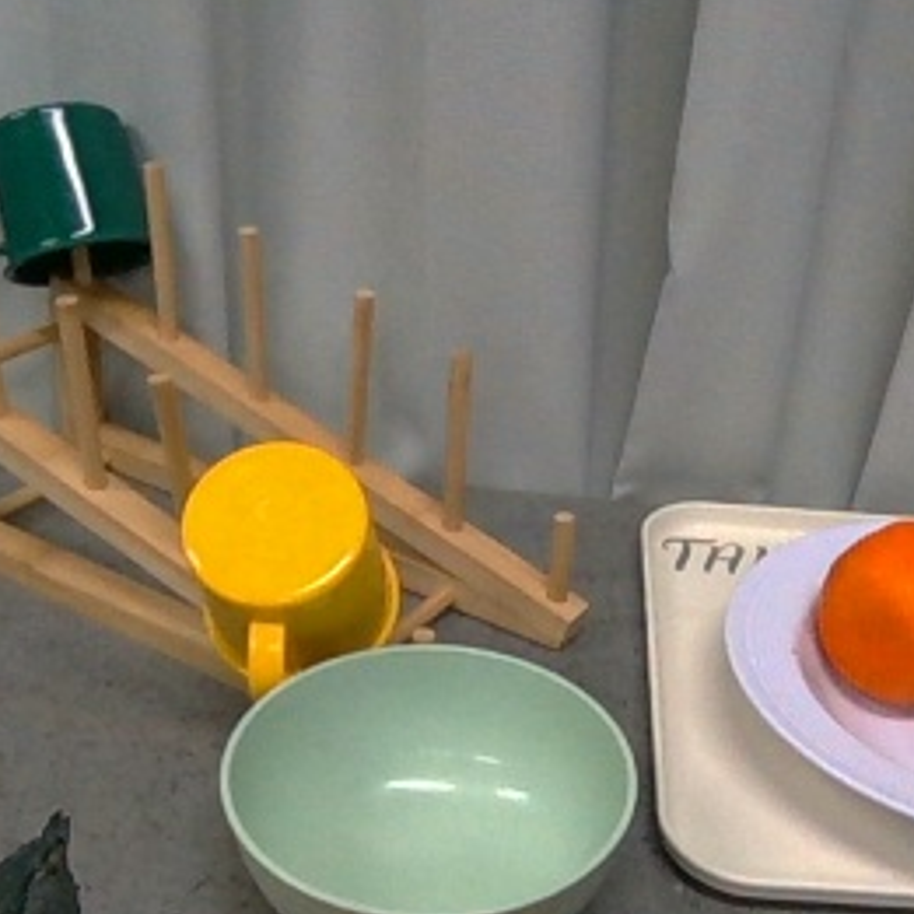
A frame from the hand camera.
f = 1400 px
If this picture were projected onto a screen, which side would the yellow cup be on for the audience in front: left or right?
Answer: left
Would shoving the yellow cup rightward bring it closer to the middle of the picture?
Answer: yes
